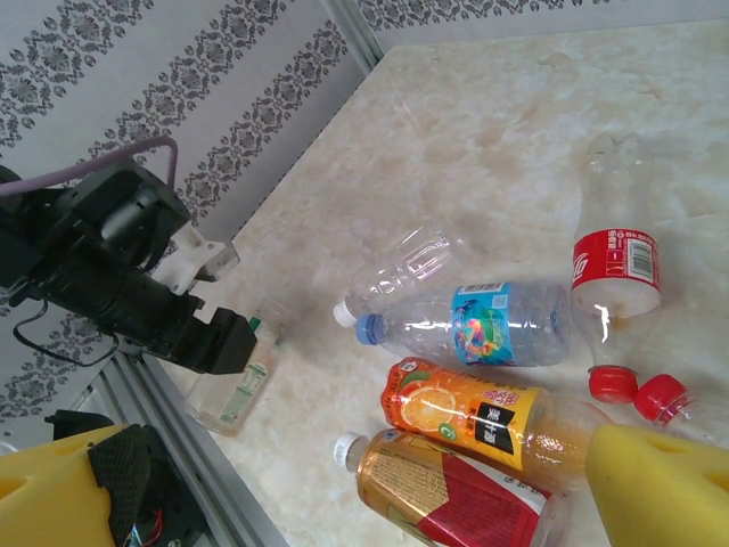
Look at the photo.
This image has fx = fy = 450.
The spot at pixel x=235, y=438 and the spot at pixel x=174, y=374: distance in m? -> 0.185 meters
Between the spot at pixel x=219, y=503 and the spot at pixel x=174, y=374, how much farther out is the latter in m? -> 0.164 meters
Out of the spot at pixel x=591, y=229 and the spot at pixel x=235, y=438, which one is the farther away? -> the spot at pixel x=235, y=438
Using depth, how far is the spot at pixel x=591, y=229 from the spot at pixel x=398, y=293 in m? -> 0.184 meters
Is the distance from the camera to the spot at pixel x=398, y=293 smaller than the distance from the camera to the spot at pixel x=475, y=89? Write 1 for yes and 0 for no. -> 1
Roughly how far is the spot at pixel x=649, y=490 from the spot at pixel x=219, y=503 in the actual scene in m? -> 0.501 meters
